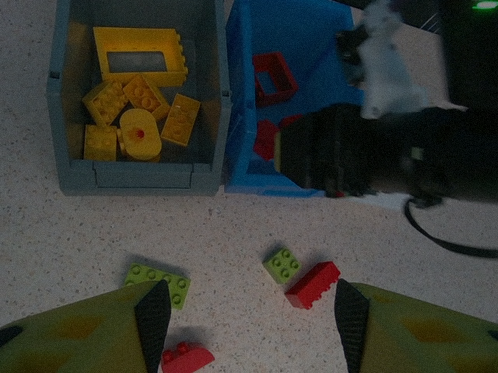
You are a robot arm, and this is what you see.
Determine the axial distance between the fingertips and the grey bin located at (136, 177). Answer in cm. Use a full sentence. The gripper's remaining advance to be level with the grey bin located at (136, 177) is 20.0 cm.
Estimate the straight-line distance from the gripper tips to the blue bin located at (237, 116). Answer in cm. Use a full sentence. The Euclidean distance from the gripper fingertips to the blue bin located at (237, 116) is 23.9 cm.
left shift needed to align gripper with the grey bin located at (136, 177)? Yes.
